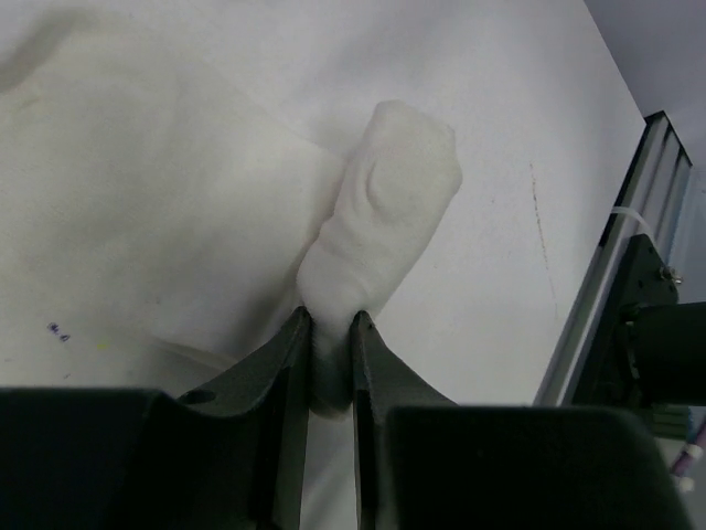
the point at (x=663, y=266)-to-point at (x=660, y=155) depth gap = 75 millimetres
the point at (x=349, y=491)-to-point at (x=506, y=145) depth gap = 106 millimetres
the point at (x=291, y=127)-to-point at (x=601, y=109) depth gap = 184 millimetres
